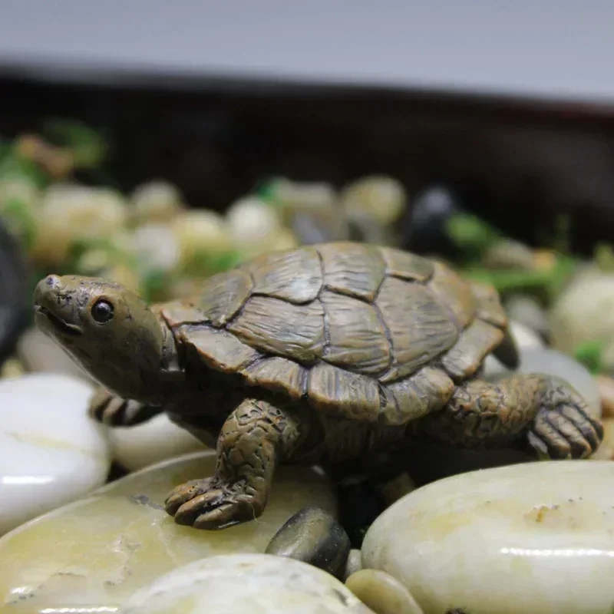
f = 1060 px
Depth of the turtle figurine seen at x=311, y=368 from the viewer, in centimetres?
About 15.1 cm

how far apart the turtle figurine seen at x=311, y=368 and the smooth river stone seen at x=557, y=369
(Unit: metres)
About 0.053 m

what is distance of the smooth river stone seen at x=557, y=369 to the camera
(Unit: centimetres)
About 18.3 cm

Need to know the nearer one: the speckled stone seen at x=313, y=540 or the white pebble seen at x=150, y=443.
The speckled stone

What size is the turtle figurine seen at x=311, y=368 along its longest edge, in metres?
About 0.081 m

